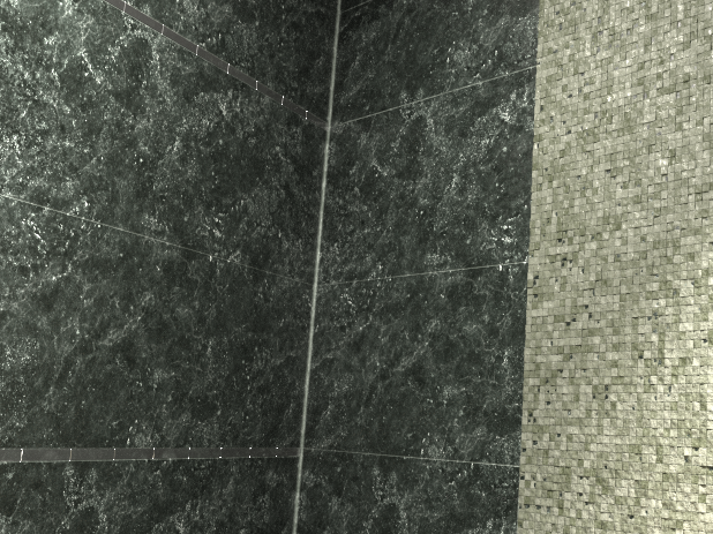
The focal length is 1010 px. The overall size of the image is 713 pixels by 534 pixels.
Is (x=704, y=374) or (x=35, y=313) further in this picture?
(x=35, y=313)

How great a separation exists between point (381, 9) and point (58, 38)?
1265 mm

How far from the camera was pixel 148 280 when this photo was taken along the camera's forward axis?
2.81 m

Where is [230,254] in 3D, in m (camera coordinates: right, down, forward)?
(-0.36, -0.04, 3.13)

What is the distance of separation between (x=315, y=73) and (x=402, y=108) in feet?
1.36

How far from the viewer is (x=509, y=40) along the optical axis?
115 inches

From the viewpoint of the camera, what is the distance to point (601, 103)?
101 inches

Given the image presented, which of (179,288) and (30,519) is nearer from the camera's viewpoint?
(30,519)

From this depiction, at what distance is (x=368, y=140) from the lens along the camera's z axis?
11.2 ft

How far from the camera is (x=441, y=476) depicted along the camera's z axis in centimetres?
288

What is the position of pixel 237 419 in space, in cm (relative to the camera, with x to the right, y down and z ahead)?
(-35, 46, 315)

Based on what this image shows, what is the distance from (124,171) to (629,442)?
4.75 feet

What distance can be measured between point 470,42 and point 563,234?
772mm

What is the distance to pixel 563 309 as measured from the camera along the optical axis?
2576 millimetres

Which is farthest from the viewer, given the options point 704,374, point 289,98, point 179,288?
point 289,98

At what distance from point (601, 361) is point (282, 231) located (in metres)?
1.30

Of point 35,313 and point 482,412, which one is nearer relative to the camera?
point 35,313

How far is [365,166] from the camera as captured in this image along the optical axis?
11.2ft

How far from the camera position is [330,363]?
3.41 metres

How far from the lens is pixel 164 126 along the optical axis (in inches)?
113

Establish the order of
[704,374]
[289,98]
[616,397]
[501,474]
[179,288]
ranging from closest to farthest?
[704,374]
[616,397]
[501,474]
[179,288]
[289,98]

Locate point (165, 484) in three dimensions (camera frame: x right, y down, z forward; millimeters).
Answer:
(-502, 588, 2869)

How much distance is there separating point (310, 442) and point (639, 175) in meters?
1.54
